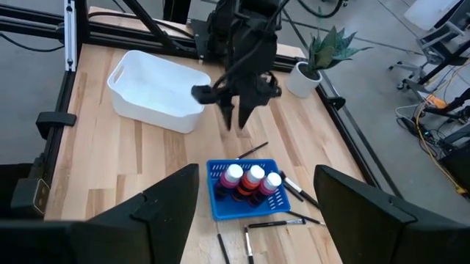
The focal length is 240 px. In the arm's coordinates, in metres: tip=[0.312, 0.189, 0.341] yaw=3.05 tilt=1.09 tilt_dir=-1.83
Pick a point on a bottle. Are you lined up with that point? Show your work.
Bottle: at (253, 175)
Going straight down, the gripper lands: below the picture
Gap right in the picture ≈ 0.106 m
Gap up in the picture ≈ 0.160 m
Picture right, in the arm's axes = (cos(yaw), sin(yaw)) = (cos(3.05), sin(3.05)) = (-0.996, 0.091)
Picture up, in the arm's axes = (-sin(yaw), cos(yaw)) = (-0.091, -0.996)
Move = gap right × picture right + gap up × picture up = 0.106 × (-0.996, 0.091) + 0.160 × (-0.091, -0.996) = (-0.120, -0.150) m
Goal = tip + move = (0.312, 0.189) + (-0.120, -0.150) = (0.192, 0.039) m
Distance to move = √((-0.120)² + (-0.150)²) = 0.192 m
Lined up (within 0.02 m)? 0.192 ≥ 0.02, so no
